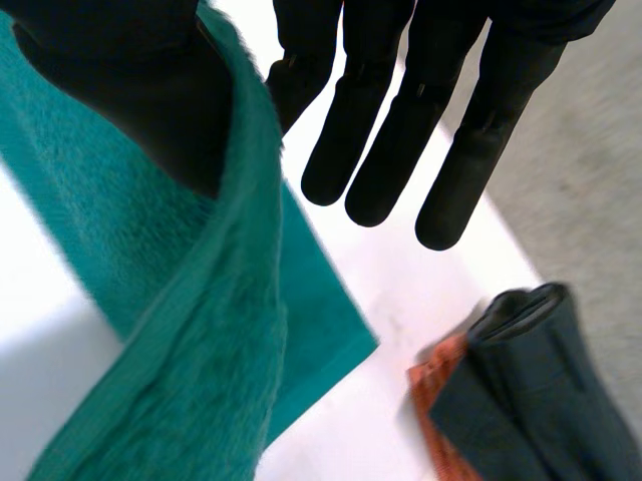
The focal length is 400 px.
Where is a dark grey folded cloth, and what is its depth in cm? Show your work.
Pixel: (532, 392)
Edges: (450, 439), (596, 375)
Span in the image = √((596 − 450)² + (439 − 375)²) = 159 px
Actual span ≈ 11.6 cm
Distance from the camera = focal length × actual span / span in the image = 400 × 11.6 / 159 = 29.2 cm
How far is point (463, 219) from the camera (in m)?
0.127
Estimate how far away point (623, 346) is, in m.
0.621
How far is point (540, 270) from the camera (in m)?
0.664
